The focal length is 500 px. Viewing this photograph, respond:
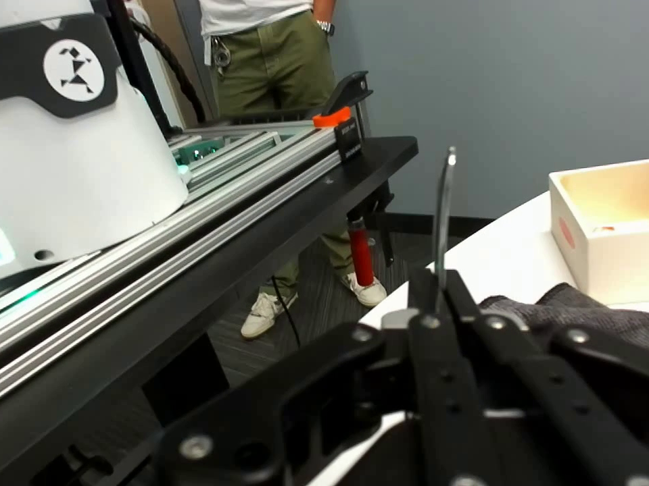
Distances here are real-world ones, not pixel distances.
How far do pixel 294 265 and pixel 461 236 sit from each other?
713mm

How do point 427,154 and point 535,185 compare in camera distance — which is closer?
point 535,185

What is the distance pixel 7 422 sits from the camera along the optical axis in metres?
0.260

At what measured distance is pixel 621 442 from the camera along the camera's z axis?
7.6 centimetres

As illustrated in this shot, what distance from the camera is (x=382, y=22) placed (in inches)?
71.18

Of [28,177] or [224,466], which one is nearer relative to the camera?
[224,466]

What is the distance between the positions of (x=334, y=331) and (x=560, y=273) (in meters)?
0.359

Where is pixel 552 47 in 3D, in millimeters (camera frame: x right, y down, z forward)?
(705, -605, 1512)

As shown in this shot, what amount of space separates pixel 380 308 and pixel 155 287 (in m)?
0.193

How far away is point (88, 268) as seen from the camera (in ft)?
1.043

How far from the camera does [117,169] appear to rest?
13.46 inches

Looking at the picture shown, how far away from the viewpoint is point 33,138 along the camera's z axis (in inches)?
12.39

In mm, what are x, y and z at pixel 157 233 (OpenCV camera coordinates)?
(-116, -6, 350)

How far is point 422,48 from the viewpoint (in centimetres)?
176.9

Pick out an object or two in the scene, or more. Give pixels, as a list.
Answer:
- slender metal utensil (443, 215)

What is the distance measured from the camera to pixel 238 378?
1646 mm

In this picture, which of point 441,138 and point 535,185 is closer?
point 535,185

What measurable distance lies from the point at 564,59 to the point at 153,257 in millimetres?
1555
